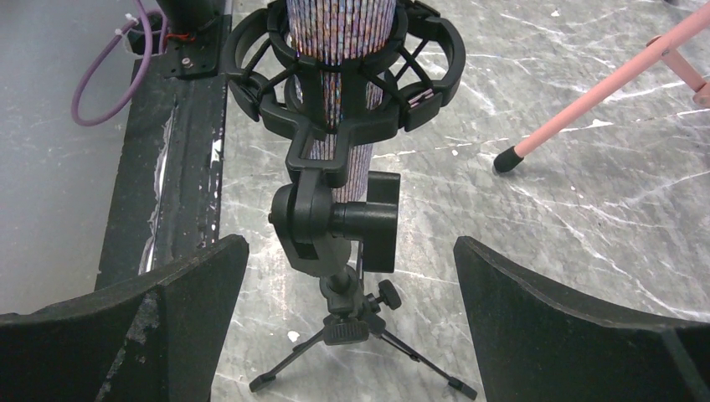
- What's the depth of the surface at (x=87, y=56) in this frame? (in m) Number only.
= 0.496
- What's the depth of the surface at (x=470, y=280) in this frame? (in m) Number only.
= 0.130
- What's the depth of the surface at (x=26, y=158) in this frame? (in m) Number only.
= 0.426
